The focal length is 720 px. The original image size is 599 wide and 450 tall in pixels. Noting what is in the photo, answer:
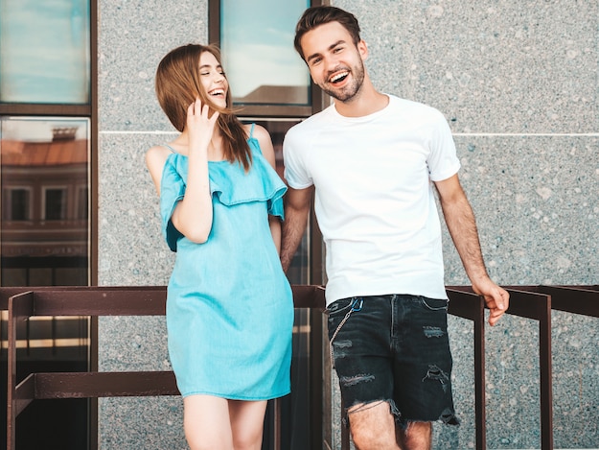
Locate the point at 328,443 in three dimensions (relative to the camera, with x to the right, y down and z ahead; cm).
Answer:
(17, 128, 423)

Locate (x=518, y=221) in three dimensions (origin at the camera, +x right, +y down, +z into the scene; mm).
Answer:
(1274, -22, 4184)

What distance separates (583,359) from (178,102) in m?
2.94

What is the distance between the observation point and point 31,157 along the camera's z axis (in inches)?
165

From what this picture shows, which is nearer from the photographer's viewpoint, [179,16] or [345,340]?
[345,340]

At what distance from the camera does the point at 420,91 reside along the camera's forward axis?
412 cm

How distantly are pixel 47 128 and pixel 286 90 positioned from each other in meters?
1.42

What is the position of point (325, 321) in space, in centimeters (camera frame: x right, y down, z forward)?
(15, 57, 423)

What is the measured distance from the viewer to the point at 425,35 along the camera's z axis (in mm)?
4137

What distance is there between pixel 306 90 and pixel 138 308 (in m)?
2.09

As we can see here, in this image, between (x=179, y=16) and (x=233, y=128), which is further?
(x=179, y=16)

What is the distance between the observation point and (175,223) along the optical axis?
2443 millimetres

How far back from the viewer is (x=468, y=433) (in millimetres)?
4184

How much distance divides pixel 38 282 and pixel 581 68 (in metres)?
3.42

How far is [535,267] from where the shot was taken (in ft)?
13.8

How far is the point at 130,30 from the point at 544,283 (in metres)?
2.79

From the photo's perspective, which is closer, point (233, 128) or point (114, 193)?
point (233, 128)

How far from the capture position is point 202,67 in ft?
8.44

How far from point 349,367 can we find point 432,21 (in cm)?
240

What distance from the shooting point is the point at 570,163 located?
4.22 m

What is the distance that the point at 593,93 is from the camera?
4.23 meters
